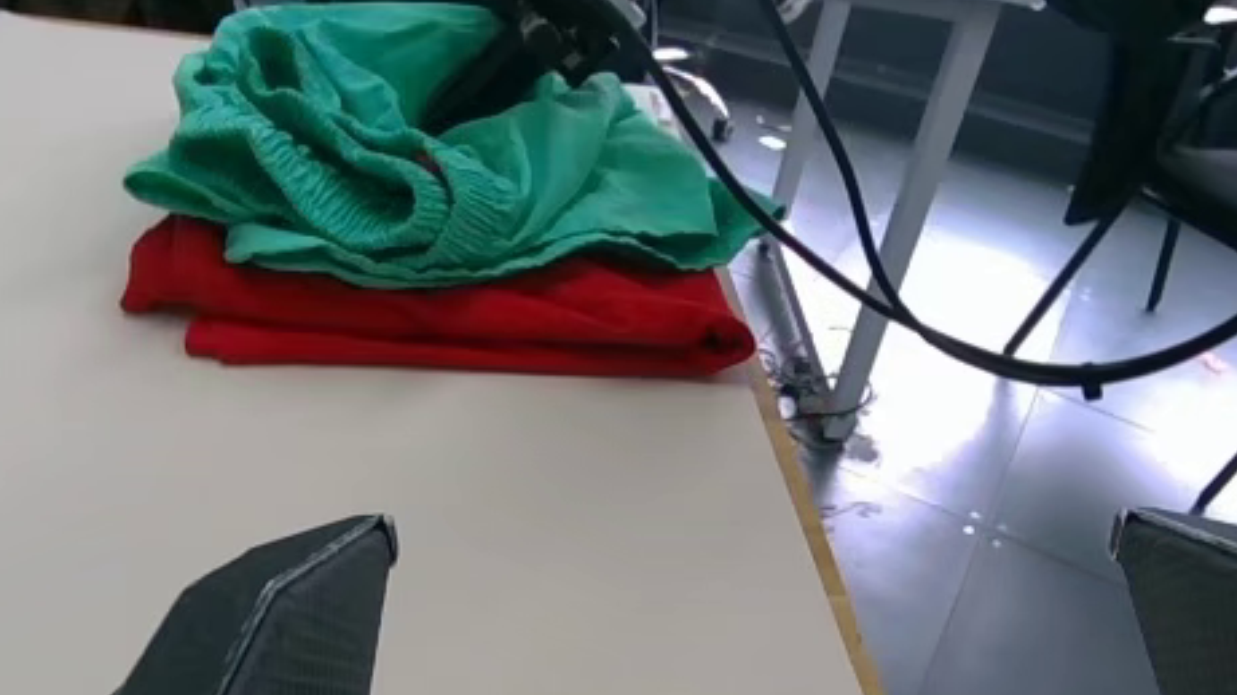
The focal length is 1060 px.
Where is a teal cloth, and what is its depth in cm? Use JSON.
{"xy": [299, 151], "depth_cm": 36.6}
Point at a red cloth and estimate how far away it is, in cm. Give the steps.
Pixel: (578, 315)
Edges: (129, 283), (753, 346)
Apparent size = √((753 - 129)² + (346 - 283)²) = 627 px
True size ≈ 22.5 cm
Distance from the camera = focal length · true size / apparent size = 1060 · 22.5 / 627 = 38.0 cm
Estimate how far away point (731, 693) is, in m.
0.278
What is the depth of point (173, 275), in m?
0.364
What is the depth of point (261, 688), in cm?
6.9
